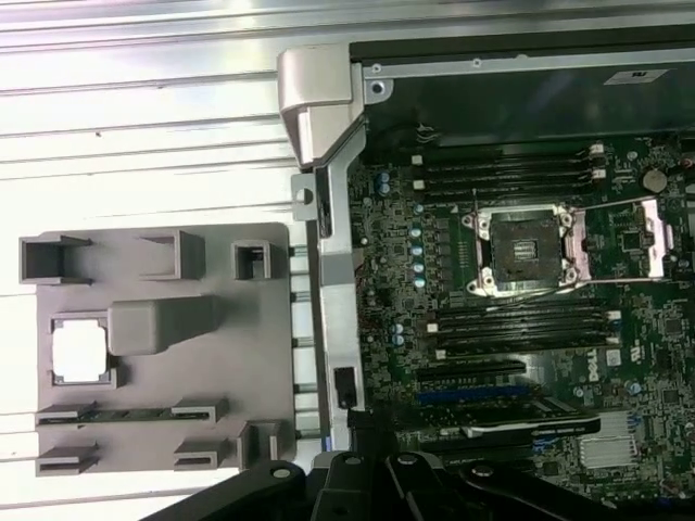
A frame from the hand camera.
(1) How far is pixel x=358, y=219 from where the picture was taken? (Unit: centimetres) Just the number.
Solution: 36.0
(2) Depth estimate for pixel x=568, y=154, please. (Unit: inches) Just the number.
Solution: 14.1
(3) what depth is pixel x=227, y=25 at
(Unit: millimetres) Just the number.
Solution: 385
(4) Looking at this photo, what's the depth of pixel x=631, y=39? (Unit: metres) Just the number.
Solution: 0.212
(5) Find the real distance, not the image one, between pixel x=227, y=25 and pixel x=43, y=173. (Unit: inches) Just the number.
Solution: 8.3
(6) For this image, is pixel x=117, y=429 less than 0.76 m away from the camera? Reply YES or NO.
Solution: YES.
